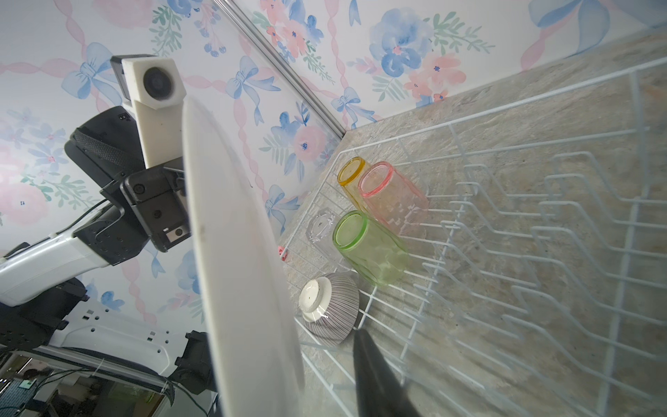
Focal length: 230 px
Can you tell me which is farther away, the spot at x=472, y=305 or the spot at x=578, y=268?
The spot at x=472, y=305
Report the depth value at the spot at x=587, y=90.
313 mm
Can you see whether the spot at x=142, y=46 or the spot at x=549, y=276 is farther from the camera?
The spot at x=142, y=46
